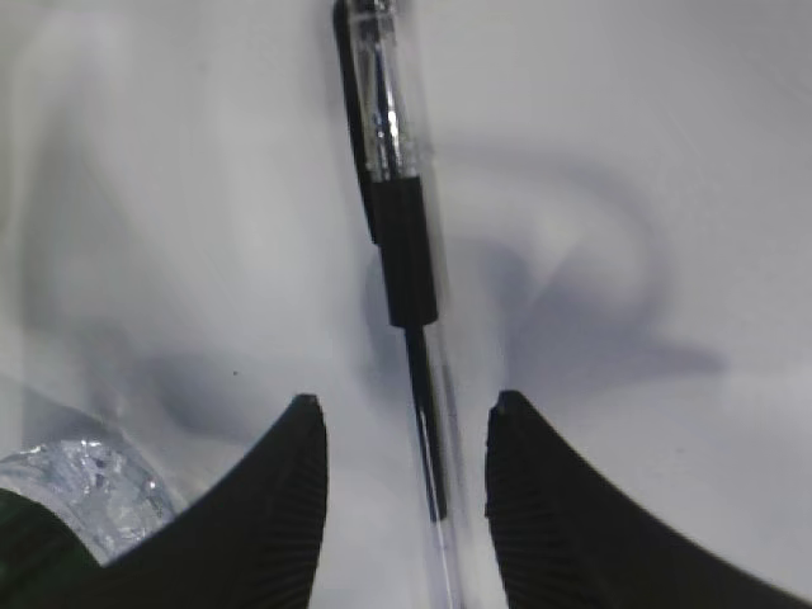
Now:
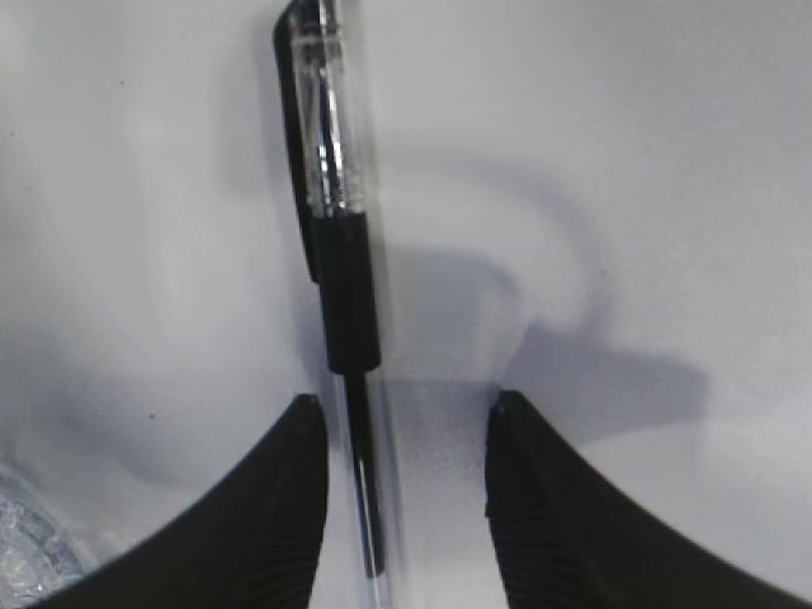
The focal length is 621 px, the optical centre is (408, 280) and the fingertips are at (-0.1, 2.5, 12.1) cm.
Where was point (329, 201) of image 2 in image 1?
[386, 165]
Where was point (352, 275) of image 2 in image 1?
[408, 235]
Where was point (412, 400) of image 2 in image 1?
[469, 354]
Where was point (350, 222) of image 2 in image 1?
[406, 185]
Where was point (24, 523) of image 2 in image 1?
[127, 471]
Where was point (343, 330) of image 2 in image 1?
[401, 286]
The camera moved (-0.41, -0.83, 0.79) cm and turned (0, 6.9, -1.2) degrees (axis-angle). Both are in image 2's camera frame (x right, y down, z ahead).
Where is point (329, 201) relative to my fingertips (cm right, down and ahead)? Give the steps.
Same point in image 1: (386, 165)
Lens distortion: small
Without the rotation = (386, 165) rotated by (0, -6.9, 1.2) degrees = (313, 162)
Shift in y = 162 - 201 = -39 px
Pixels from centre = 162 - 280 = -118 px
Depth = (focal length * move down - pixels from centre * move ahead) / shift = (621 * (-0.83) - (-118) * 0.79) / (-39) = (-515.43 - (-93.22)) / (-39) = -422.21 / (-39) = 10.8 cm
Right of the camera = (x - centre x) * depth / focal length = (329 - 408) * 10.8 / 621 = -1.4 cm
Down from the camera = (y - centre y) * depth / focal length = (201 - 280) * 10.8 / 621 = -1.4 cm
From the fingertips = (right, down, depth) - fingertips = (-1.4, -1.4, 10.8) - (-0.1, 2.5, 12.1) = (-1.3, -3.9, -1.3) cm
Between the fingers? no
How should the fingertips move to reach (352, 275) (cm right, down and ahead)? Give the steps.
Same point in image 1: (408, 235)
Lens distortion: small
Without the rotation = (408, 235) rotated by (0, -6.9, 1.2) degrees = (334, 234)
Shift in y = 234 - 275 = -41 px
Pixels from centre = 234 - 280 = -46 px
Depth = (focal length * move down - pixels from centre * move ahead) / shift = (621 * (-0.83) - (-46) * 0.79) / (-41) = (-515.43 - (-36.34)) / (-41) = -479.09 / (-41) = 11.7 cm
Right of the camera = (x - centre x) * depth / focal length = (352 - 408) * 11.7 / 621 = -1.1 cm
Down from the camera = (y - centre y) * depth / focal length = (275 - 280) * 11.7 / 621 = -0.1 cm
From the fingertips = (right, down, depth) - fingertips = (-1.1, -0.1, 11.7) - (-0.1, 2.5, 12.1) = (-1.0, -2.6, -0.4) cm
Between the fingers? no
